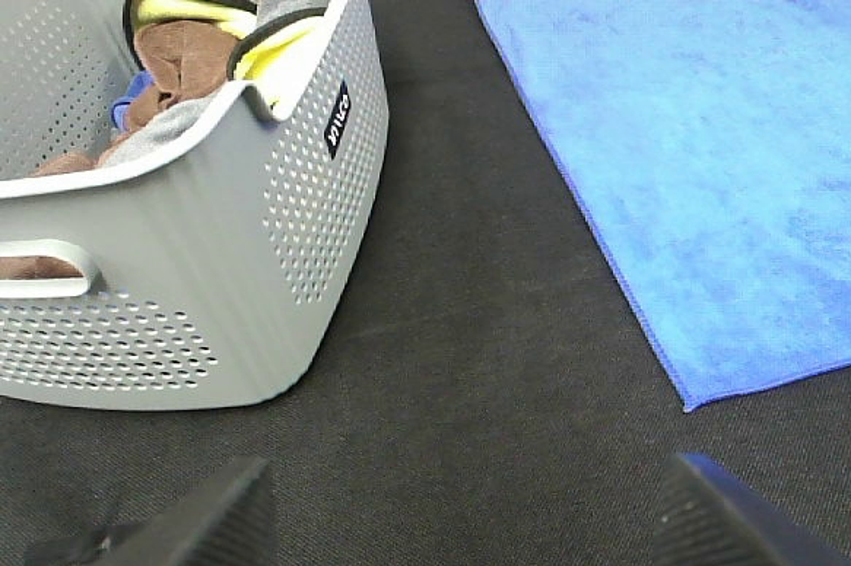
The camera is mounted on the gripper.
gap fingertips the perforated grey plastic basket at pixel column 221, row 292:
280 millimeters
